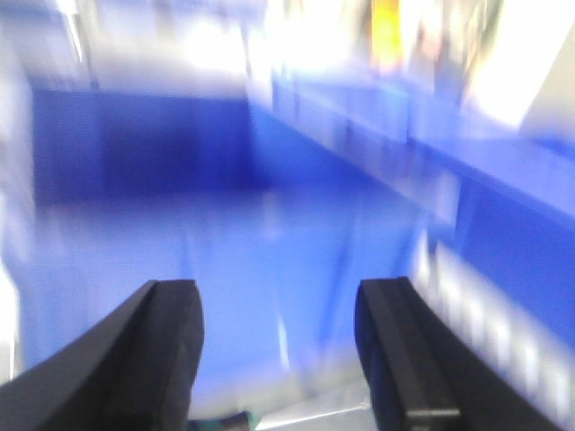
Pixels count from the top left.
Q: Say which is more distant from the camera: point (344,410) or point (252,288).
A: point (344,410)
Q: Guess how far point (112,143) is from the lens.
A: 676 mm
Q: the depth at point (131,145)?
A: 690 mm
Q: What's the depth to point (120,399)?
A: 73 mm
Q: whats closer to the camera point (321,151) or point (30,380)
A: point (30,380)
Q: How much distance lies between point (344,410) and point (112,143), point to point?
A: 500 mm
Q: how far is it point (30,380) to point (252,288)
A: 267 mm
